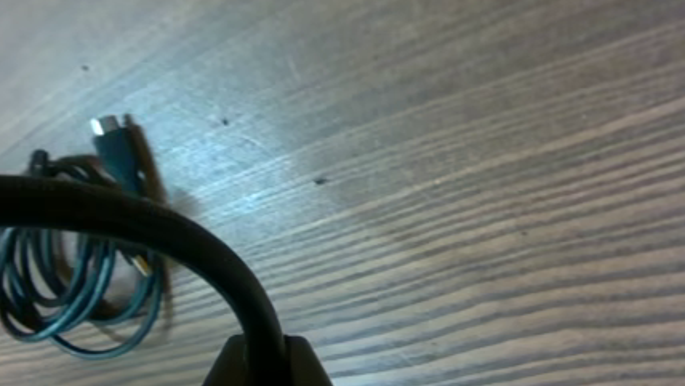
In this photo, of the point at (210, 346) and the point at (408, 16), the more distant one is the point at (210, 346).
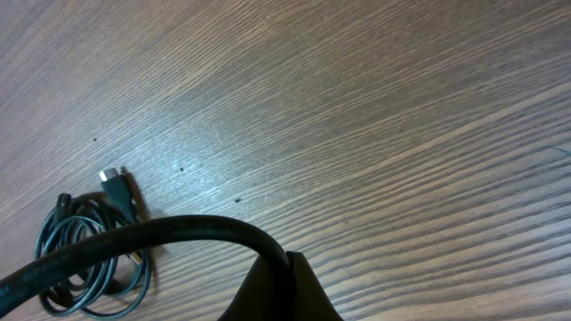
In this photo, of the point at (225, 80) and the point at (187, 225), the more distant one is the point at (225, 80).
